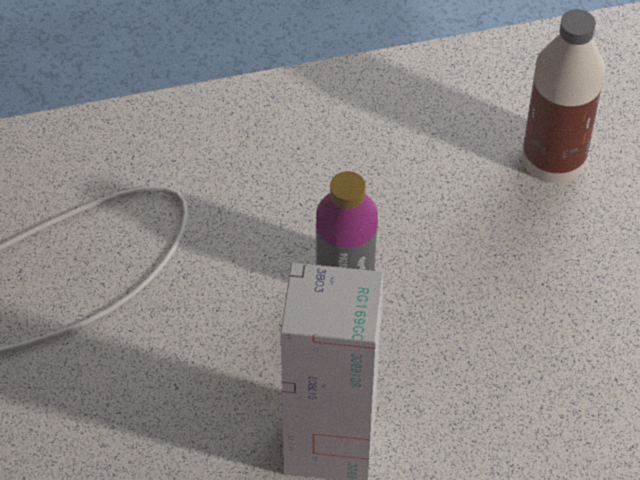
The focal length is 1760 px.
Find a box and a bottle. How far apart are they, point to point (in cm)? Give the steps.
Box: pixel (330, 370), depth ≈ 132.4 cm
Bottle: pixel (564, 101), depth ≈ 155.2 cm
Difference in the image plane ≈ 30.2 cm
Depth difference = 155.2 - 132.4 = 22.8 cm
Straight-line distance = √(difference in the image plane² + depth difference²) = √(30.2² + 22.8²) = 37.8 cm
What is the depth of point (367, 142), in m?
1.67
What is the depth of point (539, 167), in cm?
163.6
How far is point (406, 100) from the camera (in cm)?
170.5
